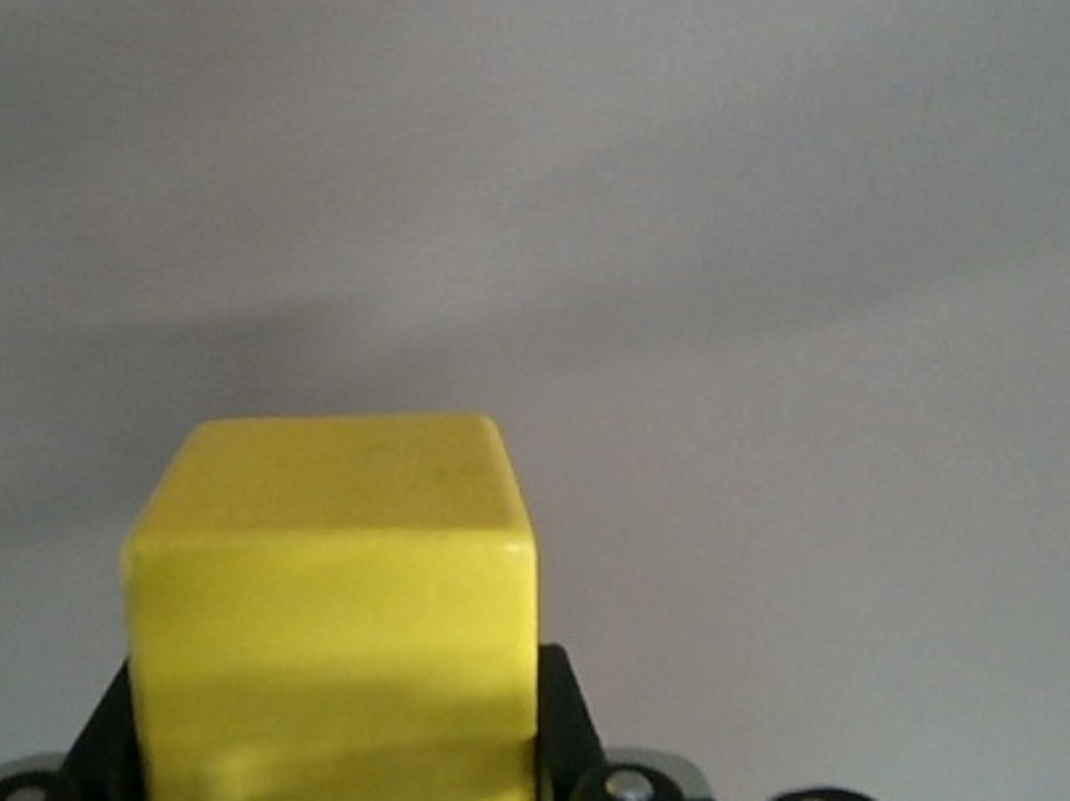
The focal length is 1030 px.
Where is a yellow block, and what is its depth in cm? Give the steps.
Location: (331, 568)
Endpoints: (131, 661), (536, 647)
Span in pixels = √((536 − 131)² + (661 − 647)²) = 405 px
Real span ≈ 5.1 cm
Distance = focal length × real span / span in pixels = 1030 × 5.1 / 405 = 13.0 cm
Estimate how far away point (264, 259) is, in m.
0.242
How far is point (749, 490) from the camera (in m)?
0.283
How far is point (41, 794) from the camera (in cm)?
11.4
